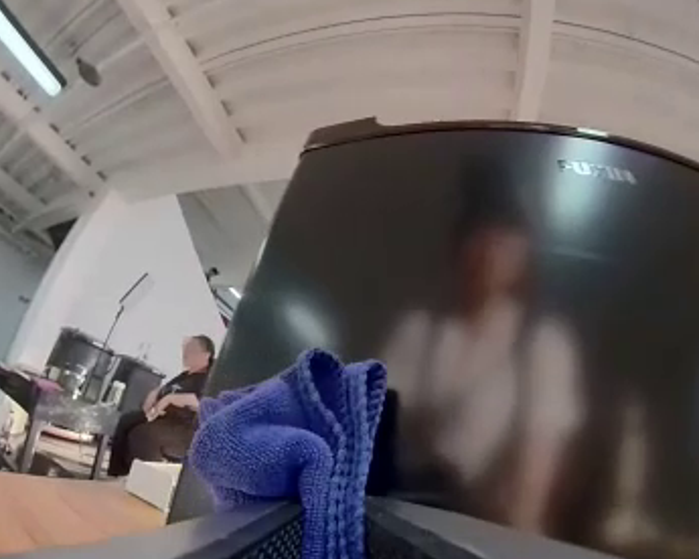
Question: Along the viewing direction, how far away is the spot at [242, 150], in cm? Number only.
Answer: 221.1

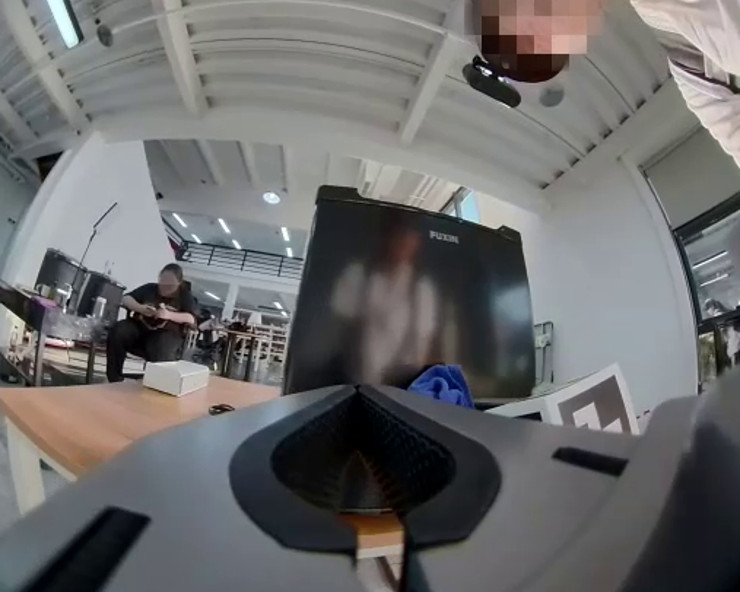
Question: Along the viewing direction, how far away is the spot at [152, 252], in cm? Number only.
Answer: 313.7

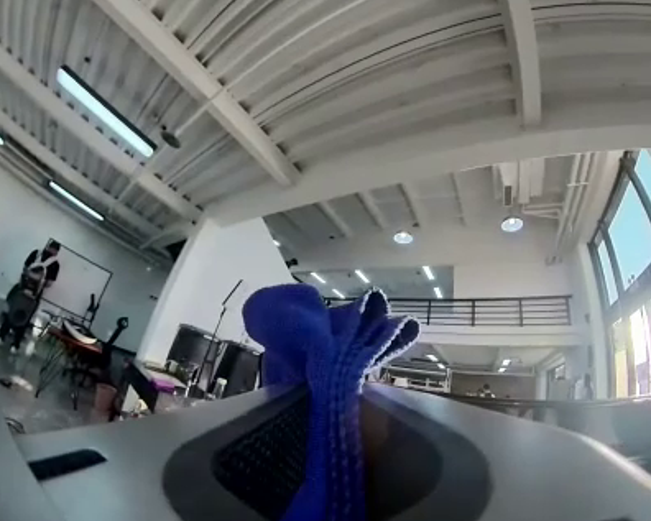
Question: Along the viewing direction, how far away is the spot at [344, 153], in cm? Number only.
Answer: 198.7

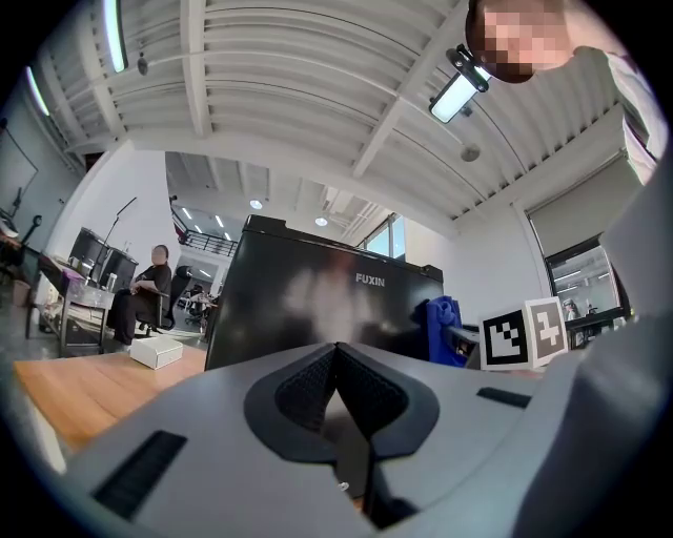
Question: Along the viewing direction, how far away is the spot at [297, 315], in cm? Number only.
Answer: 20.0

